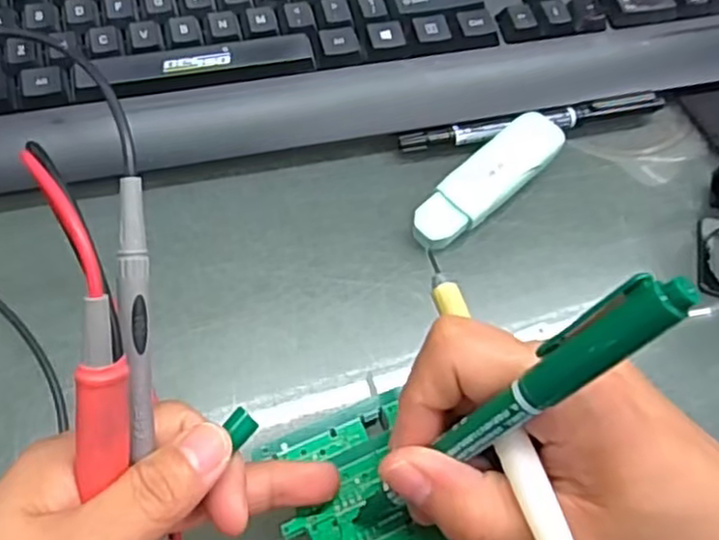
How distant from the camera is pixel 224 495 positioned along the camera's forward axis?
0.699 feet

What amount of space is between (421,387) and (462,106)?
180mm

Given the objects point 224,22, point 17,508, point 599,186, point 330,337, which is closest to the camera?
point 17,508

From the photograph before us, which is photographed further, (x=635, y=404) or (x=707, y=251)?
(x=707, y=251)

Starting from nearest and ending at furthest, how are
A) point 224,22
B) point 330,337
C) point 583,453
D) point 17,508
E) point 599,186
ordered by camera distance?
1. point 17,508
2. point 583,453
3. point 330,337
4. point 224,22
5. point 599,186

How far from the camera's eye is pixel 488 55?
0.353 meters

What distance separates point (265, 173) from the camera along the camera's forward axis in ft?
1.077

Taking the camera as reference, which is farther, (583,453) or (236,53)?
(236,53)

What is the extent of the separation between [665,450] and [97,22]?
0.290 metres

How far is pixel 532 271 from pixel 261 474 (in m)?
0.158

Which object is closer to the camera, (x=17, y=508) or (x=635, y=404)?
(x=17, y=508)

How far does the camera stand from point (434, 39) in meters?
0.346

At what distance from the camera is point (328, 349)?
293 millimetres

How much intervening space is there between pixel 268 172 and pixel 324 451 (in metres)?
0.136

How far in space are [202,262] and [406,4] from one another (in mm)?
168

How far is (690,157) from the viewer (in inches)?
14.63

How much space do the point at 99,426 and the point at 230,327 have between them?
108 millimetres

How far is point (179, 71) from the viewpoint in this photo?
1.019 feet

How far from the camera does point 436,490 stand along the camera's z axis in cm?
20.7

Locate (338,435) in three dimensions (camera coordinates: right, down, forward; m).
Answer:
(-0.009, 0.061, 0.263)

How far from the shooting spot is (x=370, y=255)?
12.48 inches

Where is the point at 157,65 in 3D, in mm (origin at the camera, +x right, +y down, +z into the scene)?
(-95, -96, 310)

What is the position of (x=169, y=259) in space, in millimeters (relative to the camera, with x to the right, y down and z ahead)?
(-84, -4, 299)
